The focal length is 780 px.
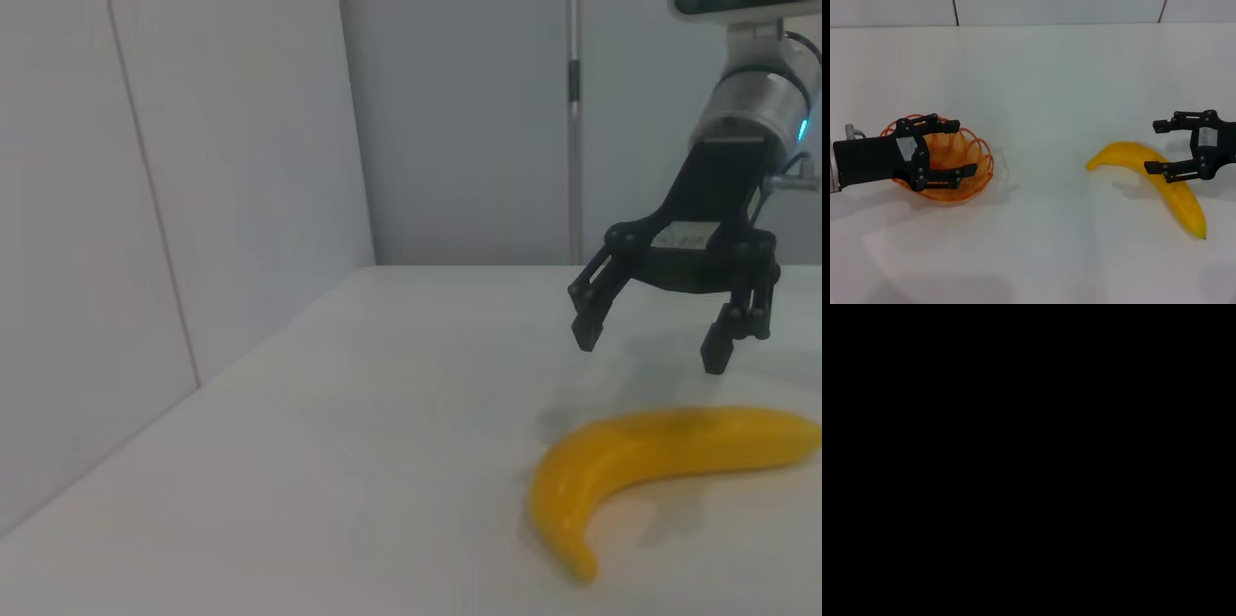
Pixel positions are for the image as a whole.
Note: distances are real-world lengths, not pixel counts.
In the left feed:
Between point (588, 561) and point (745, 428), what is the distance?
0.13 meters

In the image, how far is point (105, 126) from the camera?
0.53m

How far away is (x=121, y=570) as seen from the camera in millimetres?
434

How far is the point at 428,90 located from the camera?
33.67 inches

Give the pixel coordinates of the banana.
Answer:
[655, 476]

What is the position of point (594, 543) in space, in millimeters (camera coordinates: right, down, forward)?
(99, 120, 406)

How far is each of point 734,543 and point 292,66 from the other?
0.57 m

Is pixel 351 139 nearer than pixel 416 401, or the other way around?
pixel 416 401

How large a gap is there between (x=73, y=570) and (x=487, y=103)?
0.61m

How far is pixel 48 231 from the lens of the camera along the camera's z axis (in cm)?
49.5

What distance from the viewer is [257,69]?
27.58 inches

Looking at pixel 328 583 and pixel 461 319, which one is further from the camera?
pixel 461 319

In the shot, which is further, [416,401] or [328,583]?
[416,401]

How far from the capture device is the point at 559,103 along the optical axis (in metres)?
0.81

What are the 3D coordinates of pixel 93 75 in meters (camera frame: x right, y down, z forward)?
(-0.205, -0.157, 0.523)

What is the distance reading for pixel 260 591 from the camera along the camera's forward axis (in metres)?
0.40

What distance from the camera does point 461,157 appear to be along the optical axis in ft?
2.86

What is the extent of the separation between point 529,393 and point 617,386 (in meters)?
0.06
